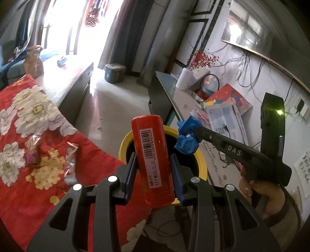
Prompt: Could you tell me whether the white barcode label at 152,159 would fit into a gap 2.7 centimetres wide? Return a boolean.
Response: true

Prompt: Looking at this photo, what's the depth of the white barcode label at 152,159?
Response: It's roughly 10.6 centimetres from the lens.

